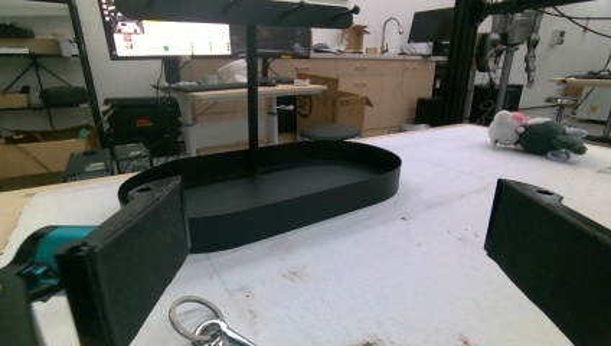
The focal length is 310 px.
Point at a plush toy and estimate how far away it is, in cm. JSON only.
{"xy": [538, 134], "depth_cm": 47.8}
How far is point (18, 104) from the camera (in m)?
2.186
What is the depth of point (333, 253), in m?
0.235
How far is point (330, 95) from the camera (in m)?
2.357
